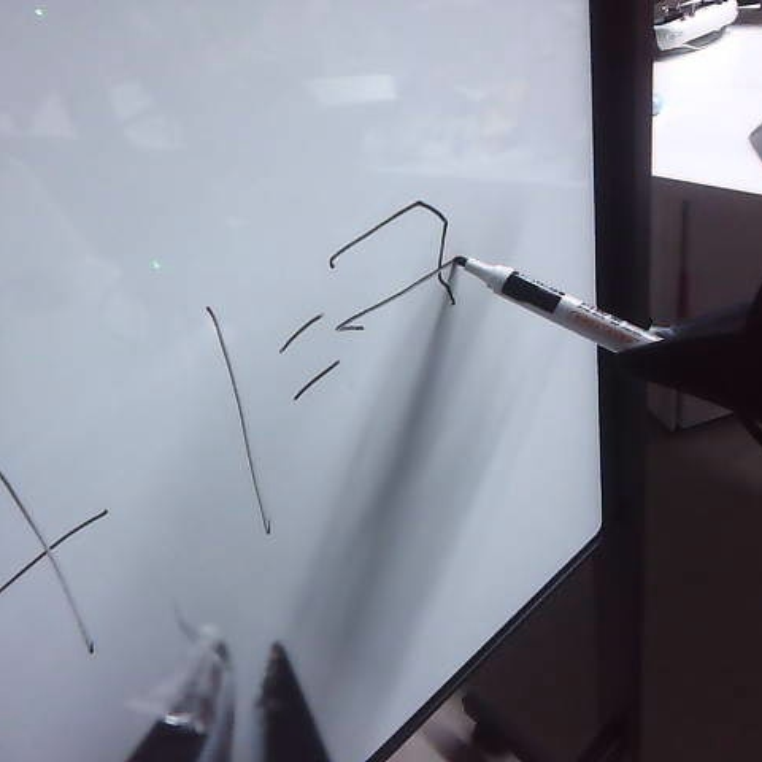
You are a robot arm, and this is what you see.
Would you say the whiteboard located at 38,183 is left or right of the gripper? left
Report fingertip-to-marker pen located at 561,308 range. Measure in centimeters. 28.9
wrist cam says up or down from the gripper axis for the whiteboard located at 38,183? up
